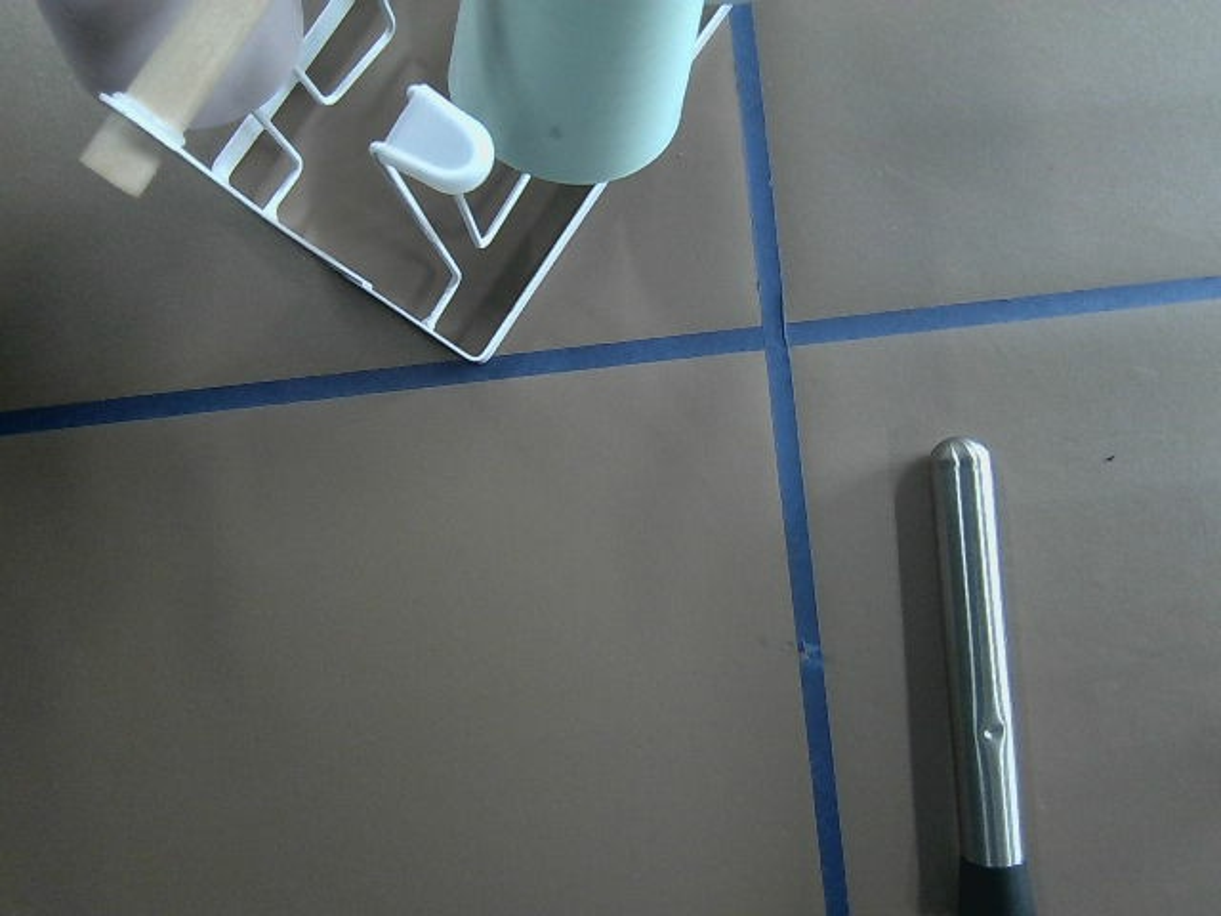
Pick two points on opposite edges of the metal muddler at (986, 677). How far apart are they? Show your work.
Real size ≈ 2.2 cm
Edges: (948, 679), (1007, 676)
Size in pixels = √((1007 - 948)² + (679 - 676)²) = 59 px
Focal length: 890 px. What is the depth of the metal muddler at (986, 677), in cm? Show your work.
Depth = focal length · real size / size in pixels = 890 · 2.2 / 59 = 33.2 cm
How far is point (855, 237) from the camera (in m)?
0.367
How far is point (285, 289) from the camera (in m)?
0.362
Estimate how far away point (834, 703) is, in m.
0.372
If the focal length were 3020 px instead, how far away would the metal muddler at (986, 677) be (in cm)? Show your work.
Depth = focal length · real size / size in pixels = 3020 · 2.2 / 59 = 112.6 cm
